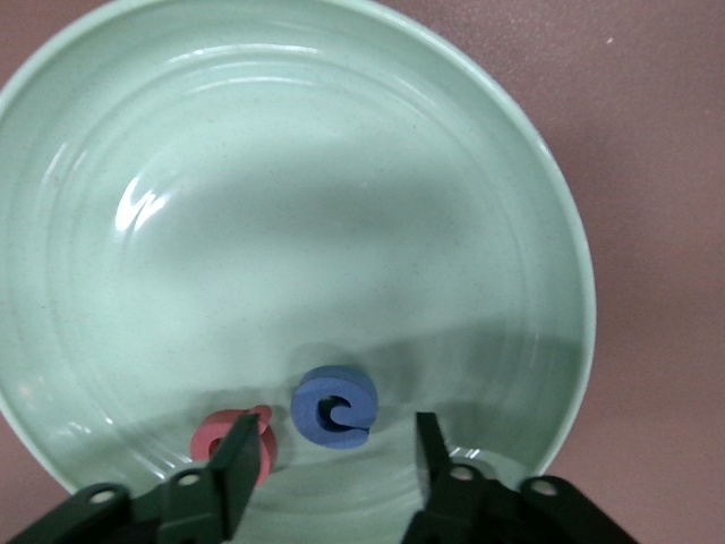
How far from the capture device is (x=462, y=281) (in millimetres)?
146

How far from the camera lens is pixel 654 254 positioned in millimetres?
140

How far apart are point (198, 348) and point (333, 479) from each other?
0.073m

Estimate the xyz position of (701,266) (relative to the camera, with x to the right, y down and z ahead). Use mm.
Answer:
(108, -2, 140)

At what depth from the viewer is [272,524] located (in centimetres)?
17.5

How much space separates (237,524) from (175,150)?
11.8 cm

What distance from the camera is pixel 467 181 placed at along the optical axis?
0.446ft

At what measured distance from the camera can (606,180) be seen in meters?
0.135

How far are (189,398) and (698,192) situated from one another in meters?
0.190

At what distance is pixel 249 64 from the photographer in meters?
0.130

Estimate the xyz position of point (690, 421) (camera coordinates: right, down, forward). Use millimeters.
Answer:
(117, 53, 156)

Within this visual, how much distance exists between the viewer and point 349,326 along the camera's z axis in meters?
0.156

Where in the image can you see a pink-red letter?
(216, 435)

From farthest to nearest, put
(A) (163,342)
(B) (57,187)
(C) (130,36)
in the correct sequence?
(A) (163,342)
(B) (57,187)
(C) (130,36)

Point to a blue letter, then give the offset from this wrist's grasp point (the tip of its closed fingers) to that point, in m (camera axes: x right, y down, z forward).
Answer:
(334, 406), offset (0.000, -0.011, -0.003)

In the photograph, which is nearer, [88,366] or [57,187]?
[57,187]

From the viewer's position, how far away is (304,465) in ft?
0.568

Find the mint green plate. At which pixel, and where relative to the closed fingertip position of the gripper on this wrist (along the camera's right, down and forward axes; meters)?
(284,204), offset (-0.016, -0.083, -0.018)

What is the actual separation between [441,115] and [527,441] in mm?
107

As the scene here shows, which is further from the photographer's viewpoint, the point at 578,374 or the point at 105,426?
the point at 105,426
